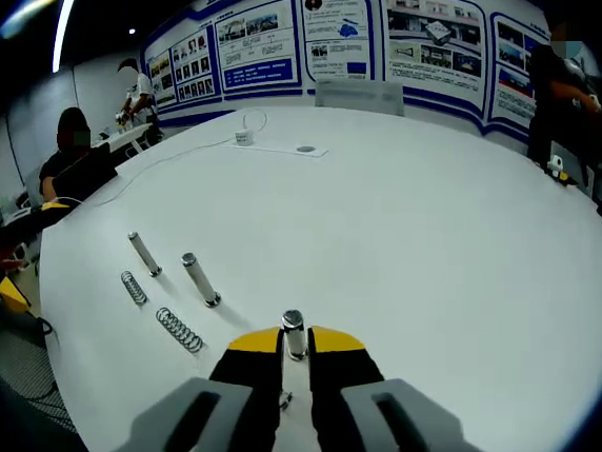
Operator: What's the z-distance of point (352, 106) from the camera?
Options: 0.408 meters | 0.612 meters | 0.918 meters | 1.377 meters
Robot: 0.918 meters
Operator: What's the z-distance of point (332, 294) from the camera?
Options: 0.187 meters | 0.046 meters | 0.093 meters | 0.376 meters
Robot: 0.187 meters
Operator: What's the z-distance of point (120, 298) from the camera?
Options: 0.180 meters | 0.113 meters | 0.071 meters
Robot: 0.180 meters
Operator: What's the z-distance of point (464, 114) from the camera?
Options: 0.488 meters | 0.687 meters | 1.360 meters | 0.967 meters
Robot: 1.360 meters
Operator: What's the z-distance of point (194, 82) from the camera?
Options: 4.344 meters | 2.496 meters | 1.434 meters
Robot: 2.496 meters
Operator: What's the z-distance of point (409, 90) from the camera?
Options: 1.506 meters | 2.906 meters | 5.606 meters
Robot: 1.506 meters
